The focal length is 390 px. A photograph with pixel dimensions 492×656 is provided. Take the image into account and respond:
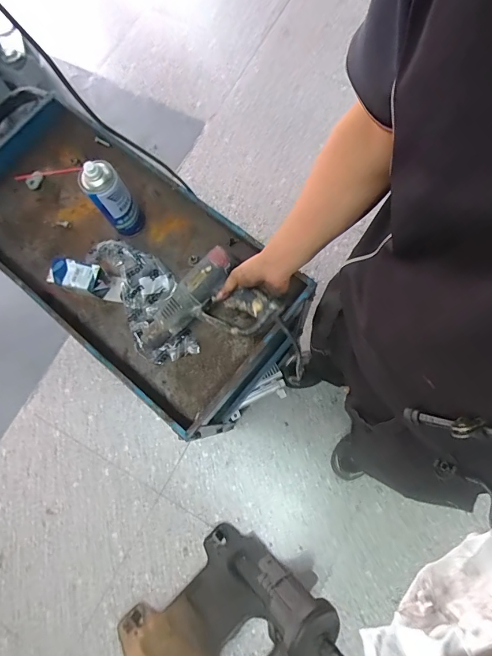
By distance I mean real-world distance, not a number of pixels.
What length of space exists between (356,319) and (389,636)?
0.851 ft

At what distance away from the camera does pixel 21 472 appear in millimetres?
1352

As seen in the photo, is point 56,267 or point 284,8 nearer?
point 56,267

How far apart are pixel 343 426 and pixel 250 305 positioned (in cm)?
87.2

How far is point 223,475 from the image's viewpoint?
4.432ft

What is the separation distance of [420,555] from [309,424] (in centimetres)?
52.8

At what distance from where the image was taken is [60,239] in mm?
795

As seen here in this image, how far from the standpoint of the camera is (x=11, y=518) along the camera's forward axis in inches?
51.29

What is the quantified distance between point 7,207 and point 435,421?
913 millimetres

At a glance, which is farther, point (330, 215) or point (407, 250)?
point (330, 215)

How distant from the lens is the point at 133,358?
734 mm

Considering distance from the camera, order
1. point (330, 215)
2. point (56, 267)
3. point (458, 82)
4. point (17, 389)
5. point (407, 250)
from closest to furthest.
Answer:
point (458, 82) < point (407, 250) < point (330, 215) < point (56, 267) < point (17, 389)

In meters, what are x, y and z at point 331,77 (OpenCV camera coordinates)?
(0.343, -1.011, 1.561)

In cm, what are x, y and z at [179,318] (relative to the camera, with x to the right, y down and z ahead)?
(-12.2, -1.7, 70.6)

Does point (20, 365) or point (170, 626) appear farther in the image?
point (20, 365)

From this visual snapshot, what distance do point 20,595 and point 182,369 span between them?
1.111 m

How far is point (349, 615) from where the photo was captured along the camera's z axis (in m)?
1.183

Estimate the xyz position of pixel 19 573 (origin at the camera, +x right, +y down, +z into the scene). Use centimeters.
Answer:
(-73.9, 80.1, 126.2)

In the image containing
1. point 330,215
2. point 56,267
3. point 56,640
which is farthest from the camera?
point 56,640

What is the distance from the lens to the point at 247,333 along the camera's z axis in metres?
0.665

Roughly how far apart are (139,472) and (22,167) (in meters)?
1.000

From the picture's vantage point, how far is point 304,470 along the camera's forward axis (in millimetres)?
1335

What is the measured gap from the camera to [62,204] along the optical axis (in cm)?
84.9
